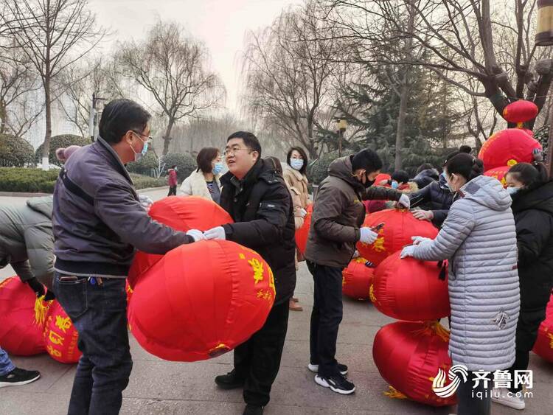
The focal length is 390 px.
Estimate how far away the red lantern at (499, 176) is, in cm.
363.9
